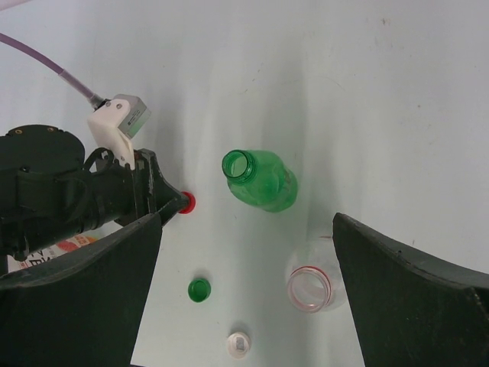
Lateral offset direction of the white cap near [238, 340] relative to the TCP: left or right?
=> Hmm, left.
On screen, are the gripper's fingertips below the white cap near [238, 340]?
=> No.
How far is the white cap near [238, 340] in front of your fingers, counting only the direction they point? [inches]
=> About 0.2 in.
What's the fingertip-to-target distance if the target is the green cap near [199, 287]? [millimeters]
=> Roughly 299 mm.
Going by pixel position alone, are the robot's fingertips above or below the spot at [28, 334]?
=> In the image, the robot's fingertips are above the spot at [28, 334].
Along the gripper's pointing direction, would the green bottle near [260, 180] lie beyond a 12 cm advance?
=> No
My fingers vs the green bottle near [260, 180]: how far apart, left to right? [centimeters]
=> About 1.3 cm right, I think.
